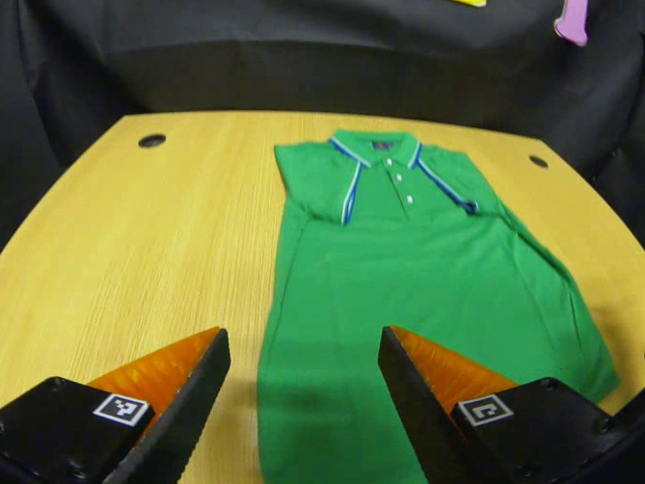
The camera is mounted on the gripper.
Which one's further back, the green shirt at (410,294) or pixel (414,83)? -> pixel (414,83)
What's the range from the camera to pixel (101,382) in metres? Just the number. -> 0.082
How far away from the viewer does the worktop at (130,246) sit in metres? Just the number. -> 0.300
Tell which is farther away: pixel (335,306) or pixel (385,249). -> pixel (385,249)
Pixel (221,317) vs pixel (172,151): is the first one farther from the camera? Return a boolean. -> false
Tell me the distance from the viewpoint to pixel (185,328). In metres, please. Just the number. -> 0.245
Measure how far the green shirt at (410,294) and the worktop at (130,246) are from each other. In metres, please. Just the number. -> 0.304
